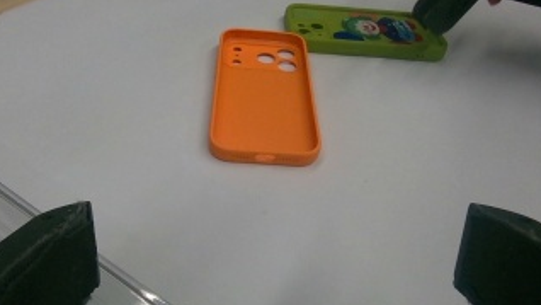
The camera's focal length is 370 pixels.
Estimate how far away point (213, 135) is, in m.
0.24
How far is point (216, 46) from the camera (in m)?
0.34
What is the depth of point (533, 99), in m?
0.32
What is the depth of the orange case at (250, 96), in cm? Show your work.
Actual span ≈ 7.7 cm
Opposite edges: (213, 94), (313, 100)
Apparent span = √((313 − 213)² + (100 − 94)²) = 100 px
Distance from the camera = focal length × actual span ÷ apparent span = 370 × 7.7 ÷ 100 = 28.5 cm
